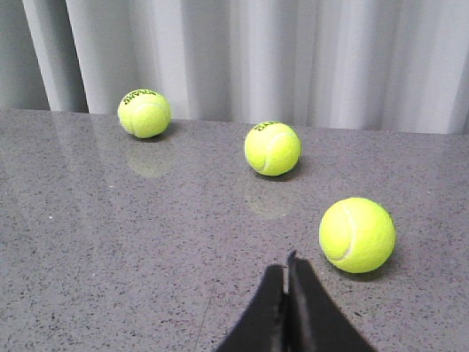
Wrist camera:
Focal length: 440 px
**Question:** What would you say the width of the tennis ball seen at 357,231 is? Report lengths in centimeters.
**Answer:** I'd put it at 6.6 cm.

